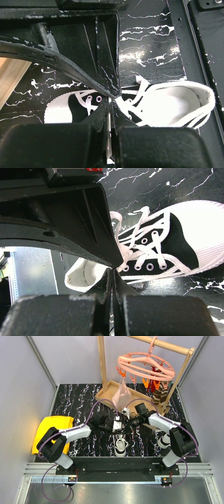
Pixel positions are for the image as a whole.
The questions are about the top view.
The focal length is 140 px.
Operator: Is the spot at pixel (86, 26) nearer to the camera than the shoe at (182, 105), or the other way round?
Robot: spot at pixel (86, 26)
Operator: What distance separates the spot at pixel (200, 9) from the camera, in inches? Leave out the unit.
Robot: 10.6
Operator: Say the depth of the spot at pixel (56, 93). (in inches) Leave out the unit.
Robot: 10.1
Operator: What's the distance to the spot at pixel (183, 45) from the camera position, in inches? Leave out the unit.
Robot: 10.5
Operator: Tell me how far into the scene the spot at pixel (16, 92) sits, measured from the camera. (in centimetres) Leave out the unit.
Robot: 26.5
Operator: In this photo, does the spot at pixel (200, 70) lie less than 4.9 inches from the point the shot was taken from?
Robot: nope
